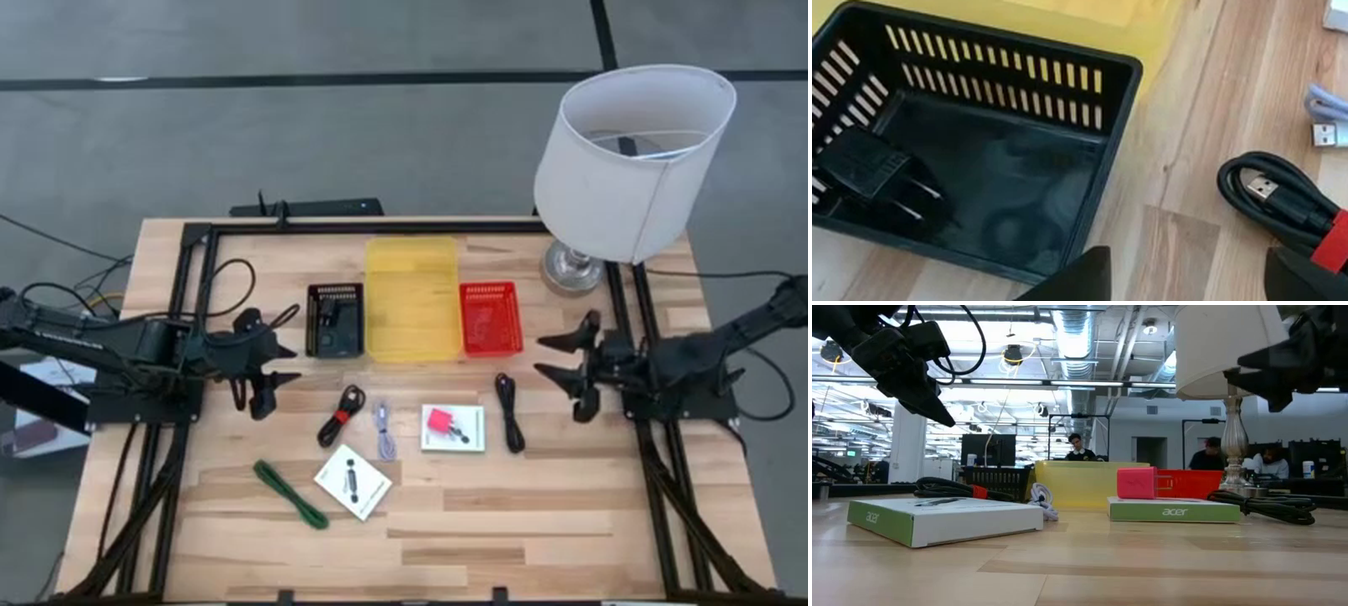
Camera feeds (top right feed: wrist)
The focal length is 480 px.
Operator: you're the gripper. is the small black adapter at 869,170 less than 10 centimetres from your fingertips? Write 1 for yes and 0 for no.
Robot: 0
